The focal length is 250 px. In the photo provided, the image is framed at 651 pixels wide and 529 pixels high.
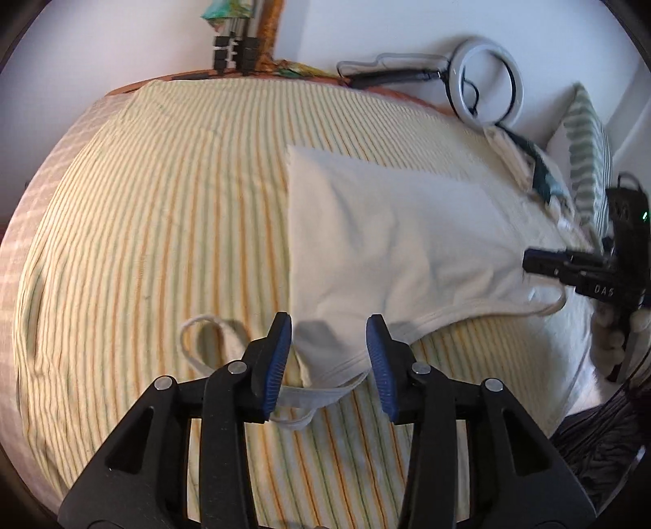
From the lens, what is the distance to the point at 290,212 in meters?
0.18

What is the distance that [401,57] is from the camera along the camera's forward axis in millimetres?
385

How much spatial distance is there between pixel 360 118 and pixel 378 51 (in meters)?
0.25

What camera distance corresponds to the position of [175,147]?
0.632 feet

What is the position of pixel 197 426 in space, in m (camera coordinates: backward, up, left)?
(-0.093, -0.086, 0.065)

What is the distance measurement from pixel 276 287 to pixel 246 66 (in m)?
0.40

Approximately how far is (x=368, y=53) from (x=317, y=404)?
561 millimetres

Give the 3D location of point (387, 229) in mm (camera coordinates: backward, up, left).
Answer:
(-184, 21, -46)

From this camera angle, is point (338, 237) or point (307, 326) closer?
point (307, 326)

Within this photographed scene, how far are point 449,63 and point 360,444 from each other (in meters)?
0.64

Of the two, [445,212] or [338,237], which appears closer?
[338,237]

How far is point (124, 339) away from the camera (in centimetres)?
10.3

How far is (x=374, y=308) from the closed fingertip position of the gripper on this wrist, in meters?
0.04

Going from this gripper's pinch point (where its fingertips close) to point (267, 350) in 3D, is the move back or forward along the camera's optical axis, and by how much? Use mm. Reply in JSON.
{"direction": "back", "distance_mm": 46}

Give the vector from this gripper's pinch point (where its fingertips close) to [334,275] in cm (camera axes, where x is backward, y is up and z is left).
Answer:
(-2.4, 2.4, -0.5)

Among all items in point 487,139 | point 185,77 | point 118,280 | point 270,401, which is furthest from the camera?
point 487,139

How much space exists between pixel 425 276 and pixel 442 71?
0.51m

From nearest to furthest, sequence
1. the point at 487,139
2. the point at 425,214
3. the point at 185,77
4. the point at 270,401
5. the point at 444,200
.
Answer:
the point at 270,401 < the point at 425,214 < the point at 444,200 < the point at 185,77 < the point at 487,139

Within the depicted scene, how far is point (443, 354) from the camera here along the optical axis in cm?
14.8

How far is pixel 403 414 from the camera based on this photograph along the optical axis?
61 millimetres

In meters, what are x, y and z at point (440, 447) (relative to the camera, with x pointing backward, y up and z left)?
(-0.043, -0.046, -0.027)

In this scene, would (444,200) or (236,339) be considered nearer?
(236,339)

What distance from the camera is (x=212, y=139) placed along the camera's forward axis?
0.680ft

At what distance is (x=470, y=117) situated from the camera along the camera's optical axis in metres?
0.44

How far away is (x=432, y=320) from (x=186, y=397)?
148 mm

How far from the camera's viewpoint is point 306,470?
0.09 metres

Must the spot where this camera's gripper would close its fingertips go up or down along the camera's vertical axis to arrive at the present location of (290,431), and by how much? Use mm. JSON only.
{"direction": "down", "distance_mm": 54}
